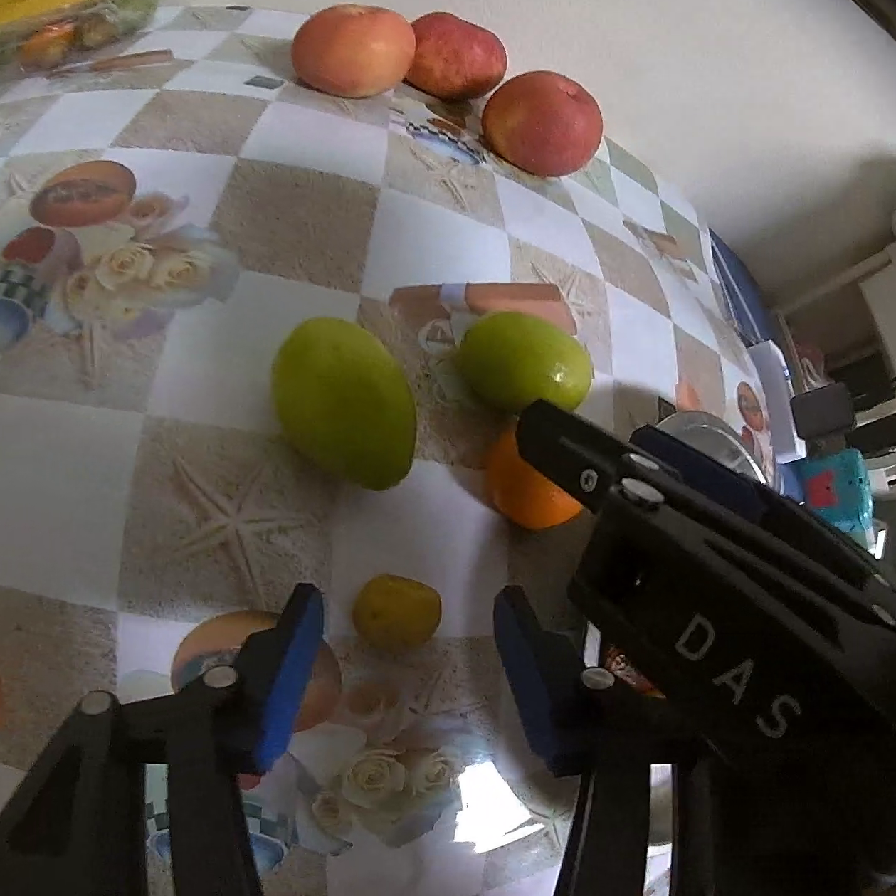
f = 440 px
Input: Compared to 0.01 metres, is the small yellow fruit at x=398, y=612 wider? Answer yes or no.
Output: yes
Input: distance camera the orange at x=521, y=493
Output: 0.143 metres
